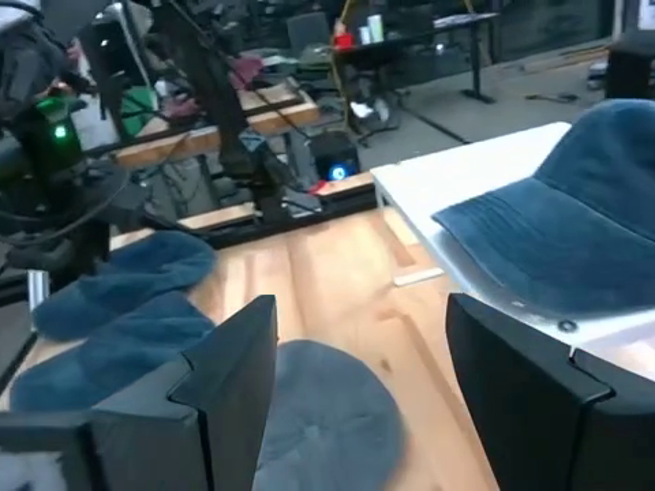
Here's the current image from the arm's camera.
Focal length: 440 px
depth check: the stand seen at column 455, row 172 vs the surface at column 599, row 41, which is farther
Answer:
surface at column 599, row 41
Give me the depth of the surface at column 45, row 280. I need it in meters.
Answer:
0.689
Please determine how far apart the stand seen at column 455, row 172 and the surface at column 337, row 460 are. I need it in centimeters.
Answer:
28.5
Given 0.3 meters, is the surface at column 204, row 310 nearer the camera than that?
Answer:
no
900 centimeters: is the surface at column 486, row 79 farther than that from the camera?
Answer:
no
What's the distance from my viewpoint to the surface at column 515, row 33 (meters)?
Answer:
4.968
